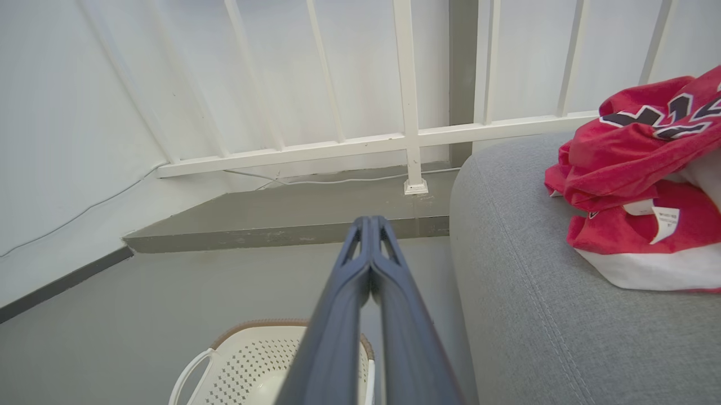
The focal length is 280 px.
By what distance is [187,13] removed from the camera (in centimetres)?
79.2

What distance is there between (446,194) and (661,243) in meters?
0.61

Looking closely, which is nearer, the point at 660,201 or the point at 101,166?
the point at 660,201

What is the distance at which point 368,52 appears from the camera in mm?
869

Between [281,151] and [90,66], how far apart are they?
559mm

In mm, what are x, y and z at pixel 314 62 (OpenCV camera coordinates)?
(-147, -461, 897)

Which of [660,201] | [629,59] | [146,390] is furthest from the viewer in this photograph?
[629,59]

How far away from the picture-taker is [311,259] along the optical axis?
79.4 cm

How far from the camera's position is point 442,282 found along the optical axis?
64.7 centimetres

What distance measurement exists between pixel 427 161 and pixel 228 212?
74.1 cm

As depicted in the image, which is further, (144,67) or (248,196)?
(248,196)

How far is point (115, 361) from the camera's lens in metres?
0.62

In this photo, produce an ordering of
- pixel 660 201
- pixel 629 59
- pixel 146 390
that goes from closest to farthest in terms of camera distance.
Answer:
pixel 660 201 → pixel 146 390 → pixel 629 59

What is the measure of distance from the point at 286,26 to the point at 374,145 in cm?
47.8

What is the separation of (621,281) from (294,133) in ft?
3.31

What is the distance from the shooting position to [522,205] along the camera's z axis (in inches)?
12.96

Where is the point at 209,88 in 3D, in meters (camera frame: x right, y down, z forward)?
(-0.505, -0.386, 0.914)

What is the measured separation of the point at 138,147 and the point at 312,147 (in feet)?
1.86

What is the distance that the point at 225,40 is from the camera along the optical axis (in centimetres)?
85.2

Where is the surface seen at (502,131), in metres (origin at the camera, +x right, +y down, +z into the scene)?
(0.379, -0.186, 0.722)

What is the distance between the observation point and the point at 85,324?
2.401 feet

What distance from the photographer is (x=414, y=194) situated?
841 millimetres

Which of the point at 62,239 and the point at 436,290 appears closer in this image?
the point at 436,290
